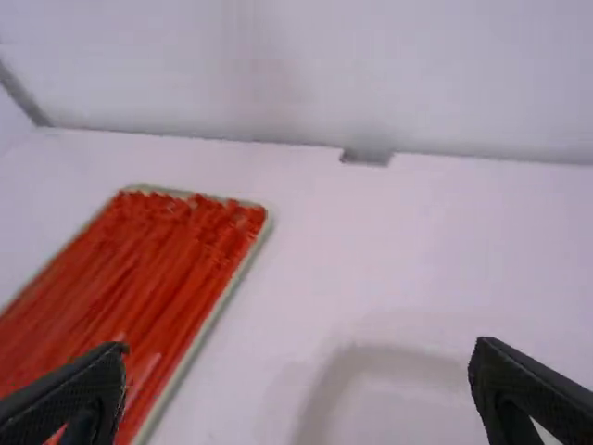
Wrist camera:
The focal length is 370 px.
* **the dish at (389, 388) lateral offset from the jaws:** 7 cm to the right.
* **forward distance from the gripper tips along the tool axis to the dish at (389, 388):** 13 cm.
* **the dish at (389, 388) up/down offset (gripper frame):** 16 cm down.
